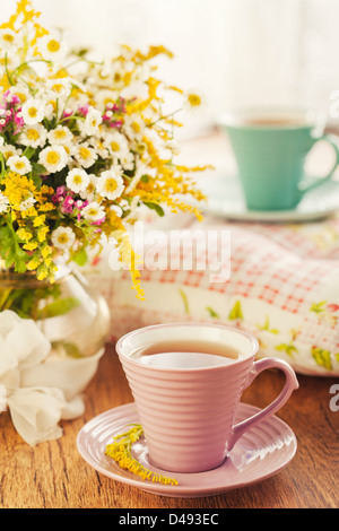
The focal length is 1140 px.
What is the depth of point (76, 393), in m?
0.863
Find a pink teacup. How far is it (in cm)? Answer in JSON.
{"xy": [193, 391], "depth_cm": 71.3}
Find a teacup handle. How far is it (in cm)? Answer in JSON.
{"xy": [274, 405], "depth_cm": 75.9}
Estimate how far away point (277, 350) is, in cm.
88.0
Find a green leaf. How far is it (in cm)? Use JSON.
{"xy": [59, 307], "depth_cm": 84.3}
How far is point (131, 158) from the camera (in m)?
0.833
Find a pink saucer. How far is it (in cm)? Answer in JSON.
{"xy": [210, 482], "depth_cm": 72.2}
